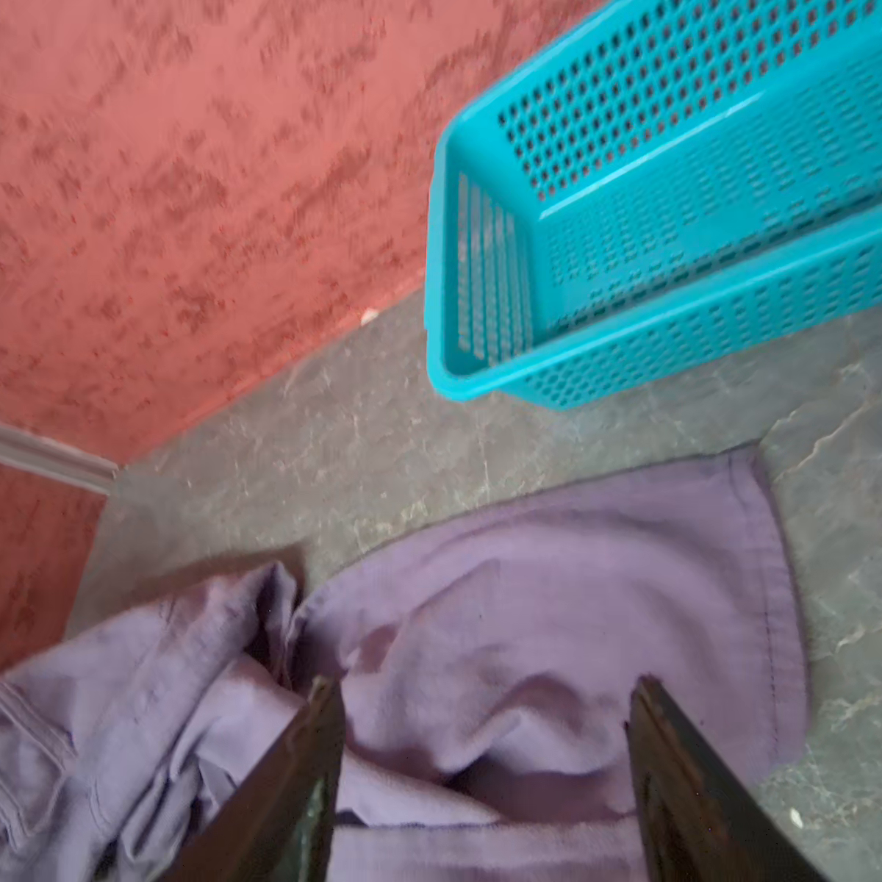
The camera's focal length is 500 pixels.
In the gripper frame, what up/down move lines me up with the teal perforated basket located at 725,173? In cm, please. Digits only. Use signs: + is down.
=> -8.5
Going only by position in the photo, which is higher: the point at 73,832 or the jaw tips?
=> the jaw tips
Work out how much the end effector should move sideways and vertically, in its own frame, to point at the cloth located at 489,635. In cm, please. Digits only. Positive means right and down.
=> (0.5, 17.4)
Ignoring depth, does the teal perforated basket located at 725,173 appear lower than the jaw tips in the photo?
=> no
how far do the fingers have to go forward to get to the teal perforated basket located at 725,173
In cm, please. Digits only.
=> 35.1
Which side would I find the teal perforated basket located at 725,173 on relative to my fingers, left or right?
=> right
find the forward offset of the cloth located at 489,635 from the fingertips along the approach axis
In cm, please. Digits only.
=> 17.9
